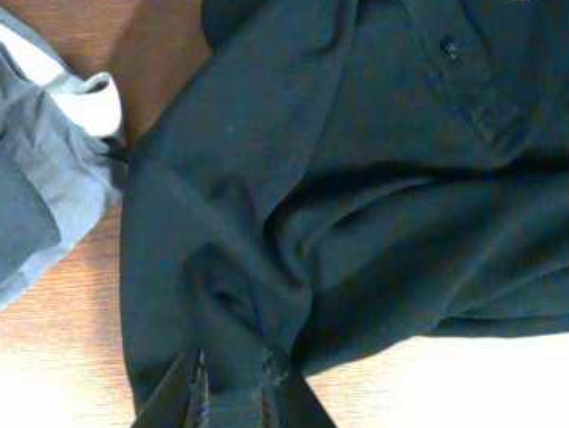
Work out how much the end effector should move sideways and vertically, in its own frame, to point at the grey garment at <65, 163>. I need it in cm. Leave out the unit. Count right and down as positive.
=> (-9, 3)
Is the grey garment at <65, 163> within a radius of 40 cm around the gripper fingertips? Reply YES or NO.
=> YES
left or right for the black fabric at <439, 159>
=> right
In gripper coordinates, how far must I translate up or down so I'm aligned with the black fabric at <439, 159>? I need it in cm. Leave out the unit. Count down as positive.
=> 4
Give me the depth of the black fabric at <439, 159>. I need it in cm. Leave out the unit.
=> 28
